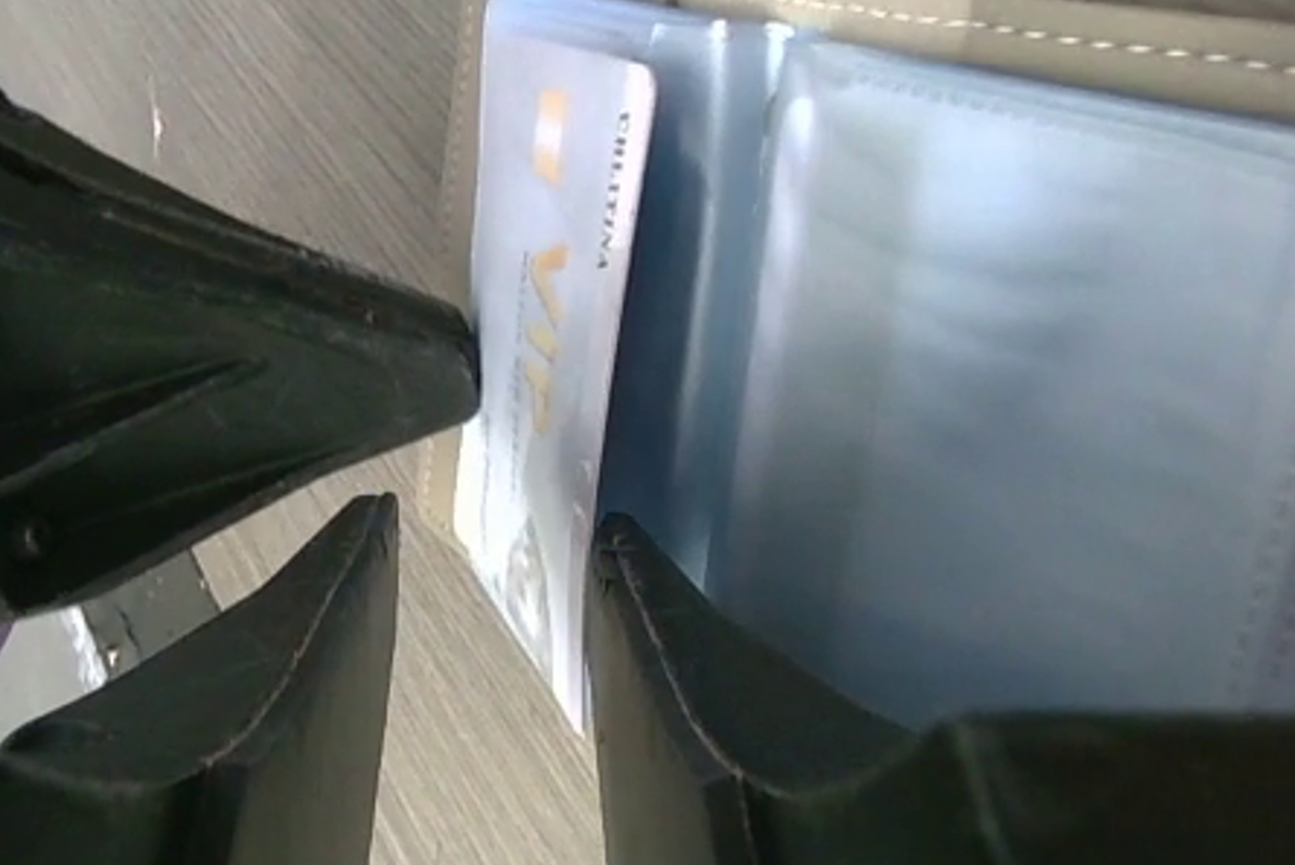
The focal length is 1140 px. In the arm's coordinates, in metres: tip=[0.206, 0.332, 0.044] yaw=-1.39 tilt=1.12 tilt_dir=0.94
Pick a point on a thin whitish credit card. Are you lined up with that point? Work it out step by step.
Thin whitish credit card: at (566, 115)
Where the gripper would land if it went straight down: (566, 511)
Gap right in the picture: about 0.003 m
Gap up in the picture: about 0.052 m
Picture right, in the arm's axes = (cos(yaw), sin(yaw)) = (cos(-1.39), sin(-1.39)) = (0.180, -0.984)
Picture up, in the arm's axes = (-sin(yaw), cos(yaw)) = (0.984, 0.180)
Move = gap right * picture right + gap up * picture up = 0.003 * (0.180, -0.984) + 0.052 * (0.984, 0.180) = (0.052, 0.006) m
Goal = tip + move = (0.206, 0.332) + (0.052, 0.006) = (0.258, 0.338) m
Distance to move = sqrt(0.052^2 + 0.006^2) = 0.052 m
Lined up (within 0.02 m)? 0.052 >= 0.02, so no
